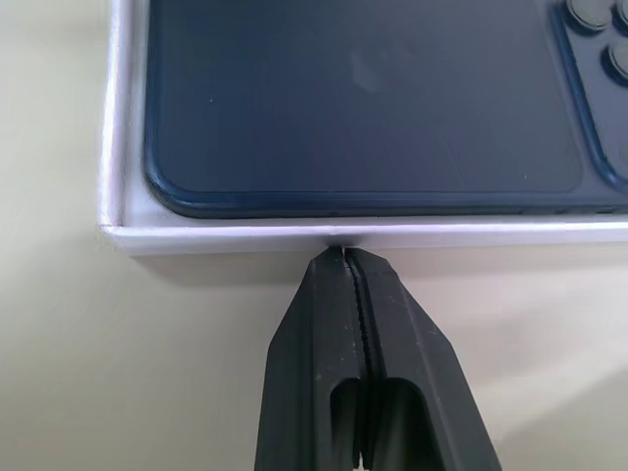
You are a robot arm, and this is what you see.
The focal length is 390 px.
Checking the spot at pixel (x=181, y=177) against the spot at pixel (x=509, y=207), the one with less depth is the spot at pixel (x=181, y=177).
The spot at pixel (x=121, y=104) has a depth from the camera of 0.088 meters.
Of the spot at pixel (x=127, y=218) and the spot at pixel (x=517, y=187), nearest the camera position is the spot at pixel (x=127, y=218).
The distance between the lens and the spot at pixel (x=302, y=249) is 0.093 meters.
